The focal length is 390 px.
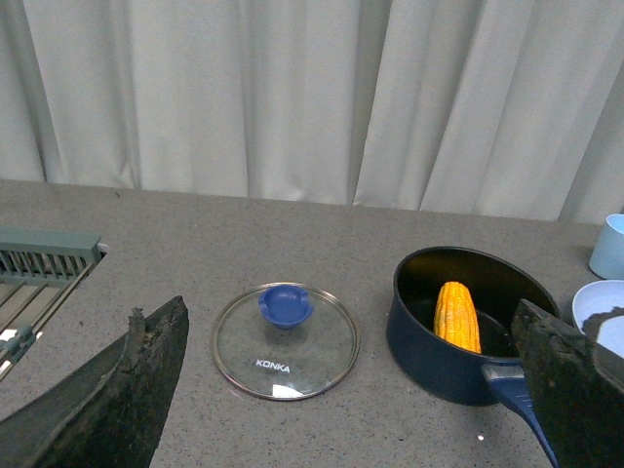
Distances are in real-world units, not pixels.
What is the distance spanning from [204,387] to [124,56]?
53.0 cm

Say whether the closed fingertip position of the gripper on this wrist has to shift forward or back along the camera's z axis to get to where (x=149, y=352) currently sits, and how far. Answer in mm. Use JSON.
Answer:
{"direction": "back", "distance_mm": 25}

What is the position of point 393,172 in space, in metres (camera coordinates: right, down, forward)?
(0.145, -0.120, 0.688)

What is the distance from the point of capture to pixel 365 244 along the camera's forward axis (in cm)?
62.9

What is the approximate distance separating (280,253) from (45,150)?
502mm

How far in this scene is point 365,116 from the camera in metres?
0.646

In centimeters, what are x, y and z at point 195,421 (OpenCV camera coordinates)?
(-10.9, 17.0, 36.2)

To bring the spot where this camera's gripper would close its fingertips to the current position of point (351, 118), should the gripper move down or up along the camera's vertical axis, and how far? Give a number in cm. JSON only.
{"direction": "up", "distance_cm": 21.8}

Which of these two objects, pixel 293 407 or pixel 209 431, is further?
pixel 293 407

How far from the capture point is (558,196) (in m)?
0.714

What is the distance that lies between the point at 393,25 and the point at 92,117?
512 mm

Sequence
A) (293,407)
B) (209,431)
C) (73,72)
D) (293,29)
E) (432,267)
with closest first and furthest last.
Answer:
(209,431) → (293,407) → (432,267) → (293,29) → (73,72)

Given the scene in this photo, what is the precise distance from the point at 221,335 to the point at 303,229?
258 mm

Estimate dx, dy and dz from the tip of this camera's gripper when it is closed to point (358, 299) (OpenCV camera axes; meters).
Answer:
(0.052, 0.061, 0.417)

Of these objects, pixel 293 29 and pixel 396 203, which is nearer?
pixel 293 29

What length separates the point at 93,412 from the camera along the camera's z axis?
63 millimetres

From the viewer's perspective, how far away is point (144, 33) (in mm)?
586

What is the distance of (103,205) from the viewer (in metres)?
0.682

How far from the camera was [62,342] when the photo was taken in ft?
1.417

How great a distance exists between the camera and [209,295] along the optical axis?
1.665 ft

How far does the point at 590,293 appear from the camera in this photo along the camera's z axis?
52.1 centimetres

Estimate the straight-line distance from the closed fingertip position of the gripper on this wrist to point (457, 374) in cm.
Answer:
31.5

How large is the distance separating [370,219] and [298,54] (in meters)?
0.296

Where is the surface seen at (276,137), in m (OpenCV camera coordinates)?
(-0.061, -0.177, 0.675)

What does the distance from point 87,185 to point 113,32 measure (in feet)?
0.934

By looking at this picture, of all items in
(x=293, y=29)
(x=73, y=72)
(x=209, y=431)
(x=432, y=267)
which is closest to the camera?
(x=209, y=431)

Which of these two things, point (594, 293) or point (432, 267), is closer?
point (432, 267)
